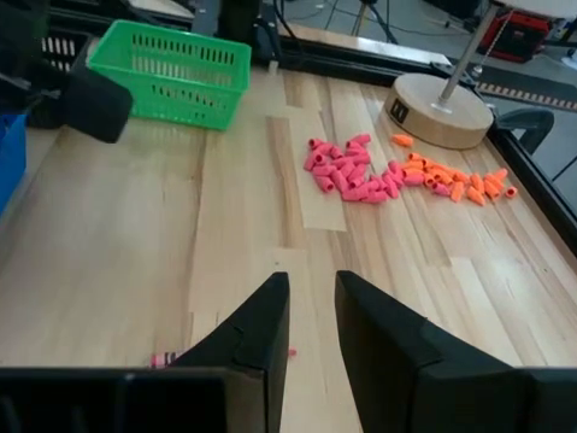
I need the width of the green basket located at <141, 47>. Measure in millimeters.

about 149 mm

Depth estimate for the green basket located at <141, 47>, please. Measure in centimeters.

about 45.8 cm

